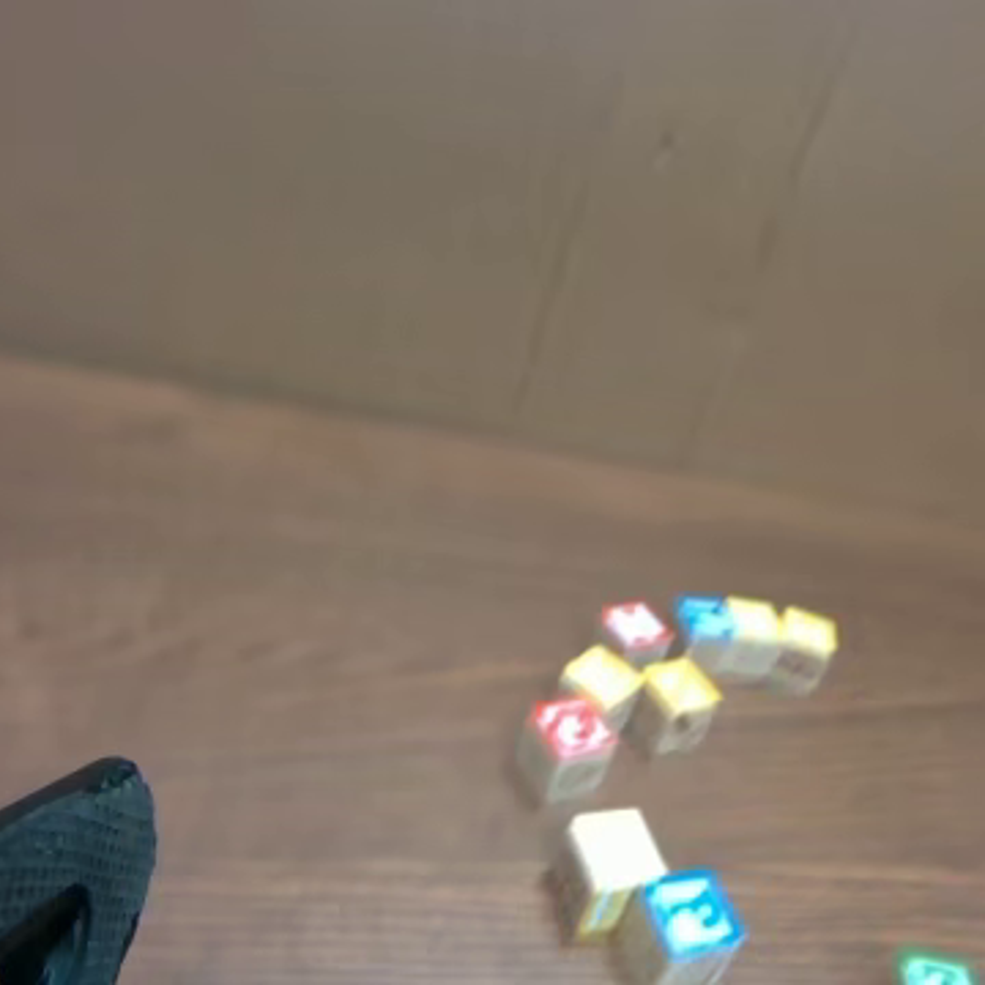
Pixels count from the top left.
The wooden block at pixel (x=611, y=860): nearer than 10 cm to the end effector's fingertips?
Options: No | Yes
No
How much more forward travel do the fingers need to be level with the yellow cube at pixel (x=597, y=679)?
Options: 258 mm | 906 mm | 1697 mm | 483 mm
258 mm
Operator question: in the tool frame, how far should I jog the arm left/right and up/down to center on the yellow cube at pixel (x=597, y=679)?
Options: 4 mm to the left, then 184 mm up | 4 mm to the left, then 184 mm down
4 mm to the left, then 184 mm down
